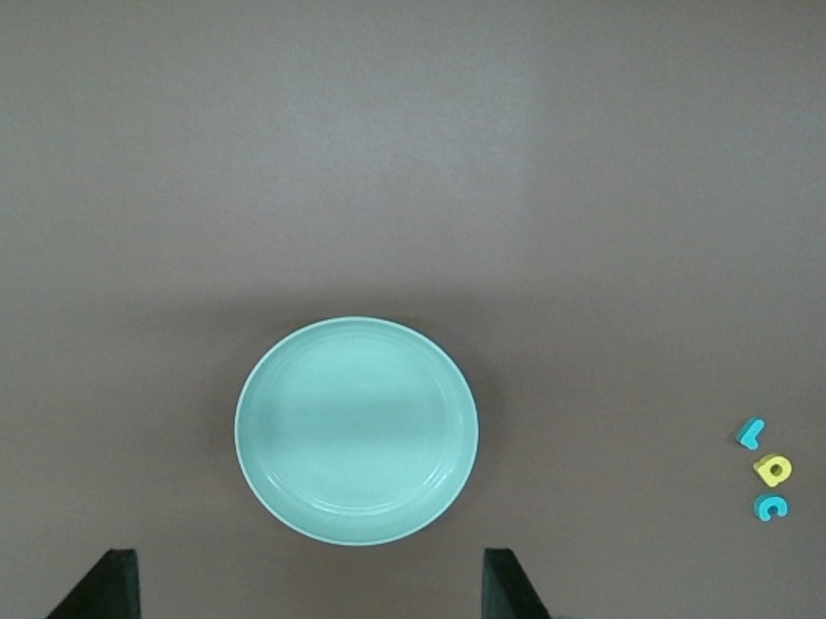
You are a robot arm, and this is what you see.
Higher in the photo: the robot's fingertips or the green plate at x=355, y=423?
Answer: The green plate at x=355, y=423.
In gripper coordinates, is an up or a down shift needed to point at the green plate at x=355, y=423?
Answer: Down.
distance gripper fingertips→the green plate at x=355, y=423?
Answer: 13.0 in.
